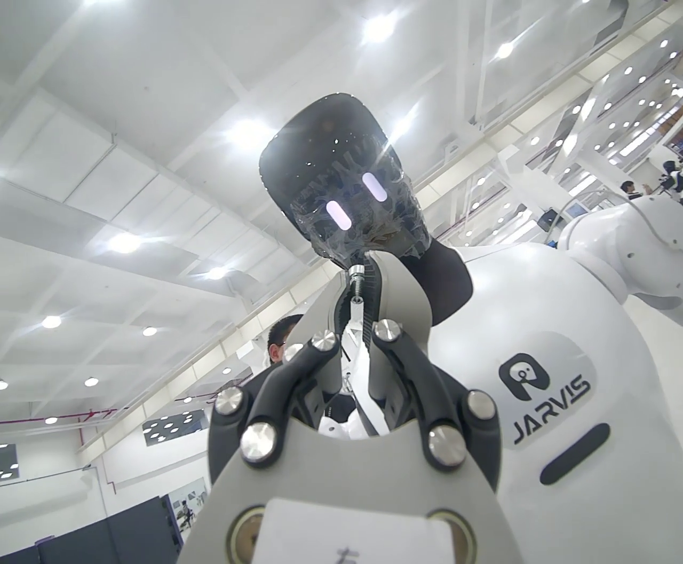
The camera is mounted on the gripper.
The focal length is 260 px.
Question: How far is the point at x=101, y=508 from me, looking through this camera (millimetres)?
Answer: approximately 3923mm

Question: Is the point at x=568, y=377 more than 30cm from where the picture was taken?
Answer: nope

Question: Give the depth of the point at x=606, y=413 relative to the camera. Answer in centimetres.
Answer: approximately 19.0cm

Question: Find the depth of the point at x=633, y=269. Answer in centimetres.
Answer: approximately 27.3cm

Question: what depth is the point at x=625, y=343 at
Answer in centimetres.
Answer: approximately 20.2cm

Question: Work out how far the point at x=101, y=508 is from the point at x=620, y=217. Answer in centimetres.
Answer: approximately 761.5cm

